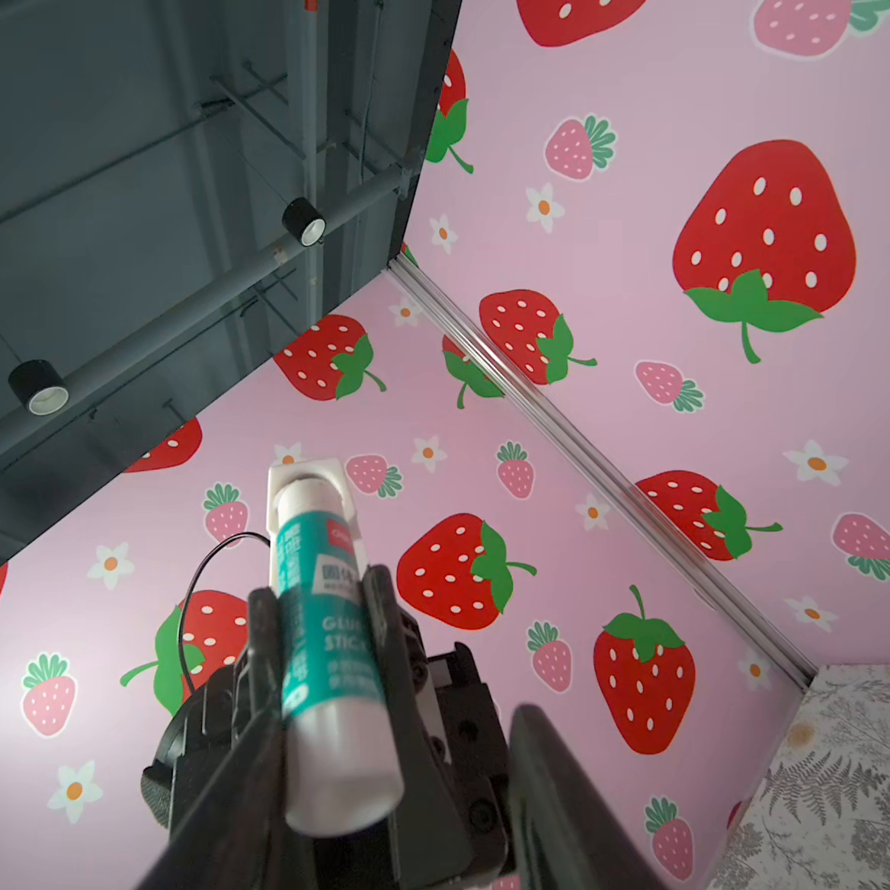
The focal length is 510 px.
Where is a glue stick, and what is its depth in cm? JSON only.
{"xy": [344, 779], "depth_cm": 8.4}
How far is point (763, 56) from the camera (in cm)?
42.8
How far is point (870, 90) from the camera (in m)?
0.392
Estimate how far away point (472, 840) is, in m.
0.136
